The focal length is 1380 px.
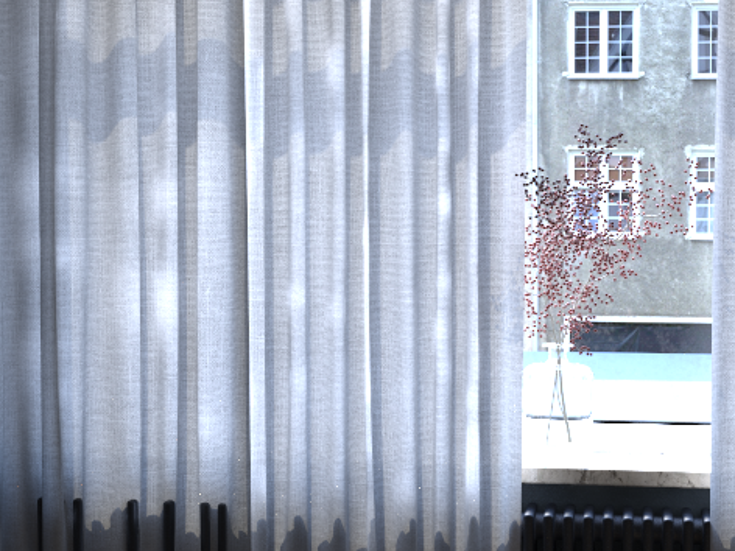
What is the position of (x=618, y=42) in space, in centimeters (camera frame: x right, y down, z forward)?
(64, -59, 349)

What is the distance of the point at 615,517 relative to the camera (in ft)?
10.6

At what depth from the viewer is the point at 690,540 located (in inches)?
124

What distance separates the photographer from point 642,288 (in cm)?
350

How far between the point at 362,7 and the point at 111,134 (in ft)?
2.23

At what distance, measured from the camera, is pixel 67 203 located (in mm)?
3410

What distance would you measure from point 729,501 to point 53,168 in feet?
5.83

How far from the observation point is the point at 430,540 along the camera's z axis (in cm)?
319

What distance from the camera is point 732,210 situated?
3.06 meters

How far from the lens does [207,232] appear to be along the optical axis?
3.34 meters

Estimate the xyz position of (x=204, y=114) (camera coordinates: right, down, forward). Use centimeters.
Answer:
(-39, -38, 333)

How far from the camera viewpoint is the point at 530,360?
140 inches

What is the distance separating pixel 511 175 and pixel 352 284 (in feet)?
1.46

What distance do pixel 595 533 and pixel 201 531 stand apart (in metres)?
0.95

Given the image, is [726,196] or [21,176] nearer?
[726,196]

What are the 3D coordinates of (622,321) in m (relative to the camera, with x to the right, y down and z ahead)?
(0.65, 0.12, 3.51)

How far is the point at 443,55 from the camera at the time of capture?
125 inches

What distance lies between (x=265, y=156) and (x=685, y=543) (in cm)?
132

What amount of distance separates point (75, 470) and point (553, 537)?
3.89ft

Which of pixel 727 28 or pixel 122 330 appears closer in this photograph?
pixel 727 28

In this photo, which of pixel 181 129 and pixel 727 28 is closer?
pixel 727 28
